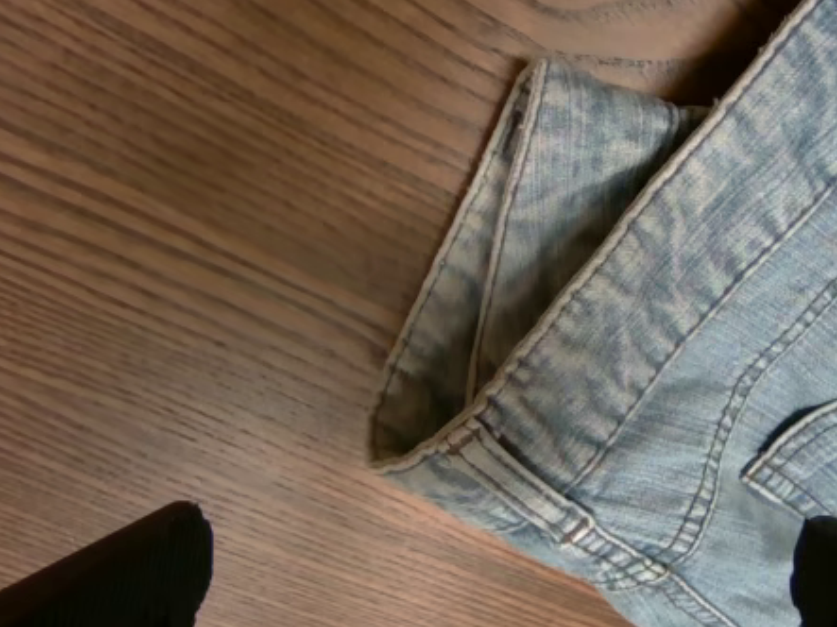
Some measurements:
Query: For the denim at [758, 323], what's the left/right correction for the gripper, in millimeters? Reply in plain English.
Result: The side offset from the fingertips to the denim at [758, 323] works out to 79 mm to the right.
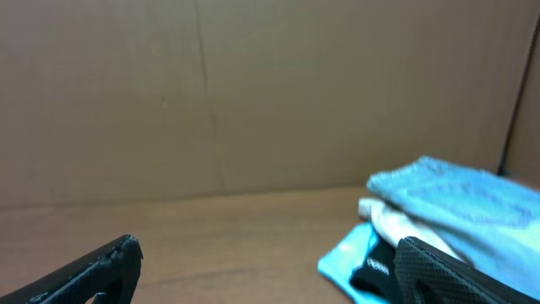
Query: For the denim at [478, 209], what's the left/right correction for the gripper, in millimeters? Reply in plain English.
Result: The side offset from the fingertips to the denim at [478, 209] works out to 298 mm to the right.
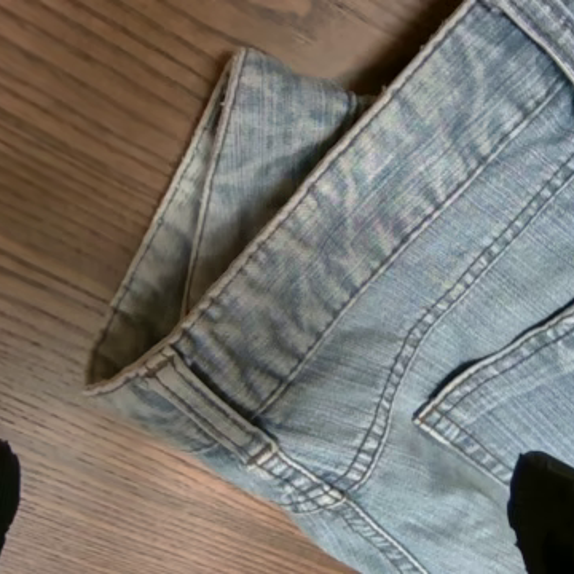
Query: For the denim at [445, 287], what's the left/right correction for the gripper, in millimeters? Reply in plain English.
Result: The side offset from the fingertips to the denim at [445, 287] works out to 71 mm to the right.
